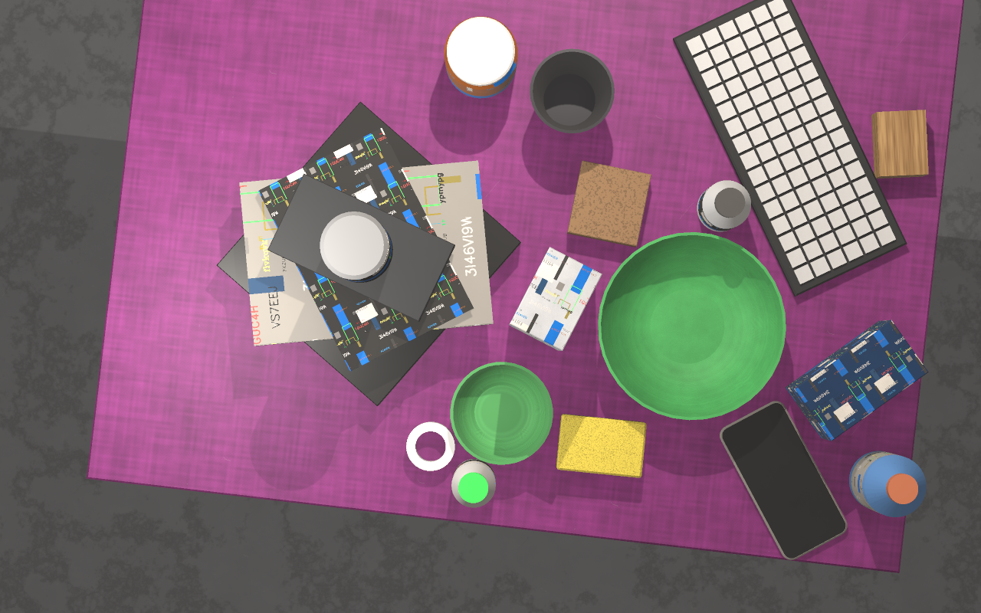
| estimated 3D distance, the keyboard at <789, 142> to the bottle at <474, 483> | 0.5 m |
| viewer distance to the box at <857, 379> | 2.5 m |
| the keyboard at <789, 142> depth value | 2.6 m |
| the surface at <621, 237> distance from the box at <857, 379> | 0.3 m |
| the bottle at <474, 483> distance to camera | 2.4 m |
